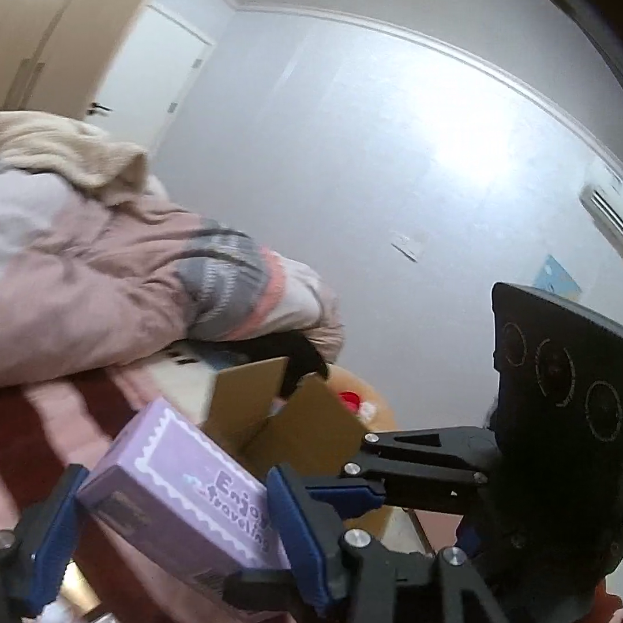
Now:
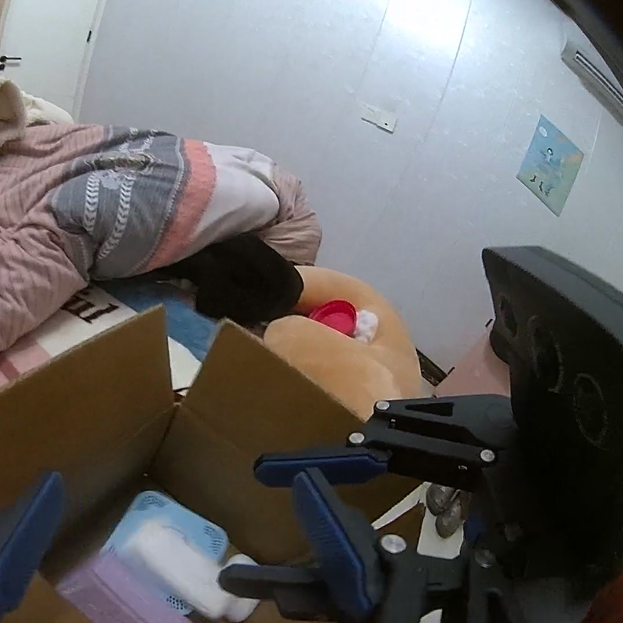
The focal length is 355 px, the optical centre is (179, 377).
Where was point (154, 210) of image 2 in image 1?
[243, 299]
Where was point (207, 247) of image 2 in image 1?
[269, 334]
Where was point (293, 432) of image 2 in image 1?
[334, 438]
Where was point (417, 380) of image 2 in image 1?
hidden
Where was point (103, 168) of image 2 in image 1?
[214, 257]
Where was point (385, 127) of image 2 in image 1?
[411, 256]
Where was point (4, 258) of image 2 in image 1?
[142, 300]
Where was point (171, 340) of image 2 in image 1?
hidden
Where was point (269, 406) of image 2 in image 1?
[323, 422]
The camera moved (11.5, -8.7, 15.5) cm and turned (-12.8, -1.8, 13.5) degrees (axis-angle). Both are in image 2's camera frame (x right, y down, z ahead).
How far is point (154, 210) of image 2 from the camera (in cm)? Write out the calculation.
Same point in image 1: (243, 299)
Lens distortion: too large to triangulate
Depth: about 41.2 cm
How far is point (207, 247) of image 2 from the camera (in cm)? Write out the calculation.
Same point in image 1: (269, 334)
Lens distortion: too large to triangulate
Depth: about 48.3 cm
